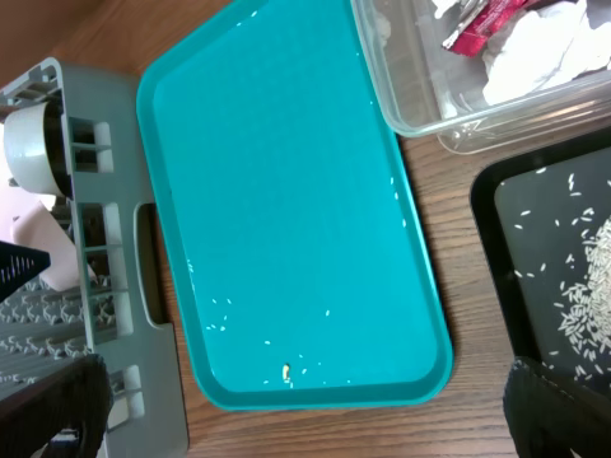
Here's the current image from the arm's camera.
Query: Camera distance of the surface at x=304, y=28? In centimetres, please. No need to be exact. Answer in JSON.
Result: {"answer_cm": 39}
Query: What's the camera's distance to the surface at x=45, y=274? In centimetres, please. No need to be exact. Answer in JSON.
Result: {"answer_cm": 49}
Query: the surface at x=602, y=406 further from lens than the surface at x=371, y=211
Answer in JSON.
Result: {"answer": false}
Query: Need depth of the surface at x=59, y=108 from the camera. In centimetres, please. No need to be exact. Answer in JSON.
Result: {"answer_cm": 48}
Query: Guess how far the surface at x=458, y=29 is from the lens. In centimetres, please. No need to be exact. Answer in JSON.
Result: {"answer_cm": 27}
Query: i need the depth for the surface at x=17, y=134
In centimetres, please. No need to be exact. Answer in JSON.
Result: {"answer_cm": 47}
